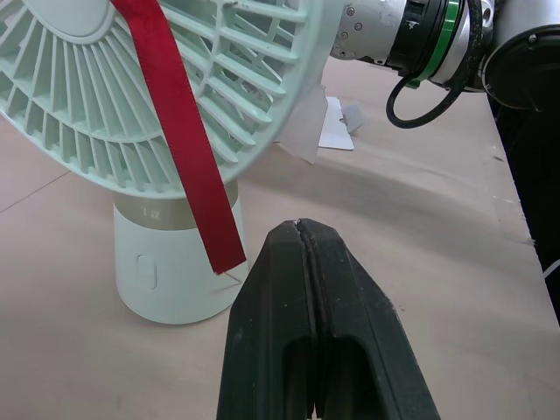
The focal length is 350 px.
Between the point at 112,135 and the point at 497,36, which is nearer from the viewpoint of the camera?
the point at 112,135

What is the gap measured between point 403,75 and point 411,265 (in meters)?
0.151

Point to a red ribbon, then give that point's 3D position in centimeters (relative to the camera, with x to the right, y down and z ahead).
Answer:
[180,139], at (-2.8, -2.0, 9.6)

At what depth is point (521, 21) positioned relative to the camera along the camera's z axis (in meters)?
0.222

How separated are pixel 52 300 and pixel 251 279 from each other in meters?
0.184

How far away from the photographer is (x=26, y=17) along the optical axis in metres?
0.114

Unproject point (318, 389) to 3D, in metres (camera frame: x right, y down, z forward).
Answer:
(0.007, 0.033, 0.063)

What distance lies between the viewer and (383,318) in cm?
6.2

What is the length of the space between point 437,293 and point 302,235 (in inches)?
7.73

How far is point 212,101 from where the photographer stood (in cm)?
11.2

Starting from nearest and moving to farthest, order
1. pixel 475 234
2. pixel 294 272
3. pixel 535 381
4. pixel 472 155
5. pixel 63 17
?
pixel 294 272, pixel 63 17, pixel 535 381, pixel 475 234, pixel 472 155

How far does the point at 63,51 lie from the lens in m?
0.116

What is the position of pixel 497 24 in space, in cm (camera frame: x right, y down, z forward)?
(15.2, -13.1, 23.7)

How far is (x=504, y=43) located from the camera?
22.6 centimetres

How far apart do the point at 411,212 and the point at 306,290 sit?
0.872 ft

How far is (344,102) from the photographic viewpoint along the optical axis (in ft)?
1.457

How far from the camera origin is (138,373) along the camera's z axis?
0.171 metres

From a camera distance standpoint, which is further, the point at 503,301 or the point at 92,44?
the point at 503,301
